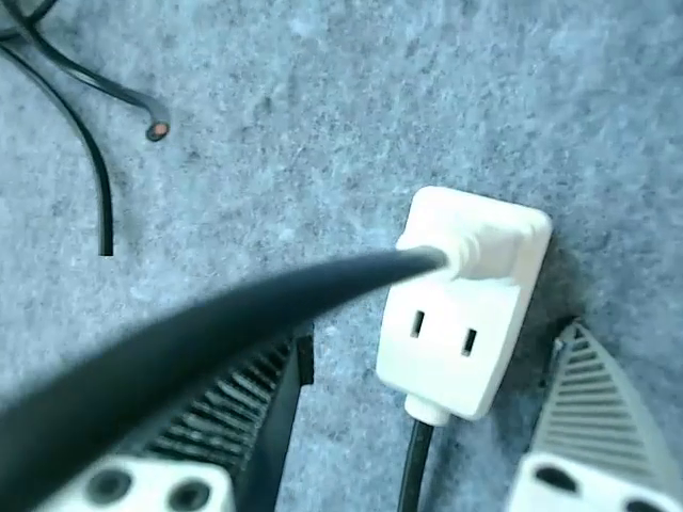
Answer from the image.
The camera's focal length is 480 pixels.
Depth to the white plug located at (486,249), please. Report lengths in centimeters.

9.1

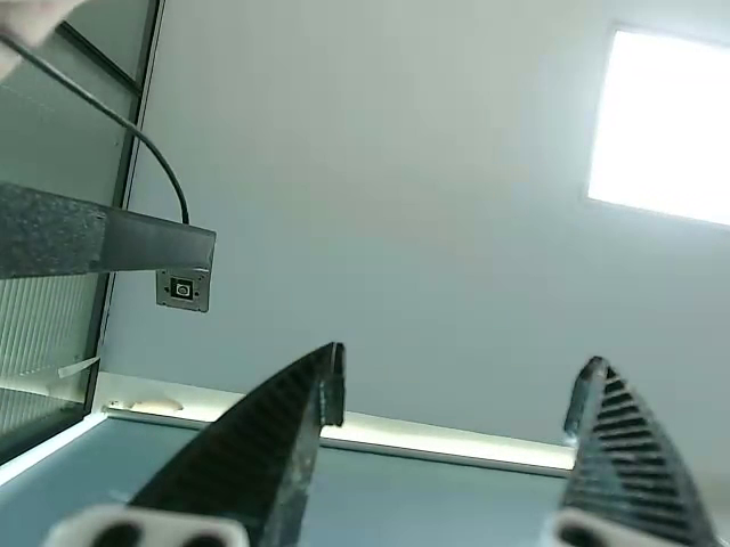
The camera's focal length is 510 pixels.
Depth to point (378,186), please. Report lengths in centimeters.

168.3

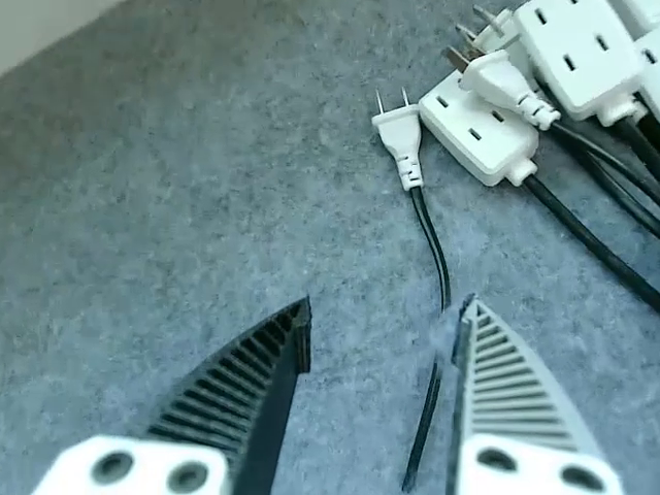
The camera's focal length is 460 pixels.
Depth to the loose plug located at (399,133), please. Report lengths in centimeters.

22.5

